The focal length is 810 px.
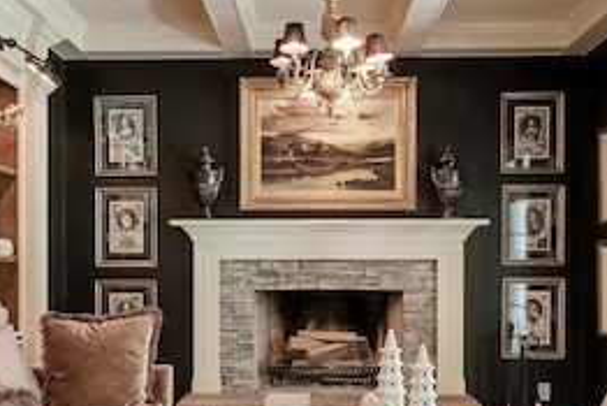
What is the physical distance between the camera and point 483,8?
223 inches

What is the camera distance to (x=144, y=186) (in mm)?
6303

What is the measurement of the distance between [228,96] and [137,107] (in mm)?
707

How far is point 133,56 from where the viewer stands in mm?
6330

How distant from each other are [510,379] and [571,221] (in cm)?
130

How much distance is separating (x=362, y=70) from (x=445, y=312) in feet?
9.14

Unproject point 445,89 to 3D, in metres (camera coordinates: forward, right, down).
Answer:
(6.30, 1.10, -0.86)

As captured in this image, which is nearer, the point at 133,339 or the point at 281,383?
the point at 133,339

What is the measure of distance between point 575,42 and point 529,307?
1974mm

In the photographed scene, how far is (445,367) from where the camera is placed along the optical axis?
606 centimetres

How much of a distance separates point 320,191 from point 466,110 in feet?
4.22

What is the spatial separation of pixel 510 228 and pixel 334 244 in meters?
1.36

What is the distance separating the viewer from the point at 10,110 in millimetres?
5095

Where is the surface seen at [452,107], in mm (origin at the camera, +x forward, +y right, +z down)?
(6296, 1152, -720)

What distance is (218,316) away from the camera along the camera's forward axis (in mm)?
6162

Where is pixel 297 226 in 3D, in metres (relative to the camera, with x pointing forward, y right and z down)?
(6.12, -0.04, 0.18)

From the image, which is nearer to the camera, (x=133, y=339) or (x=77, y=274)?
(x=133, y=339)

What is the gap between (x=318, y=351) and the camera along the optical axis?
6.47m

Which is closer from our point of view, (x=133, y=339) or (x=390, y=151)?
(x=133, y=339)

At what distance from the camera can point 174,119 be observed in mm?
6343

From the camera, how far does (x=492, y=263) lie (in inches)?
245
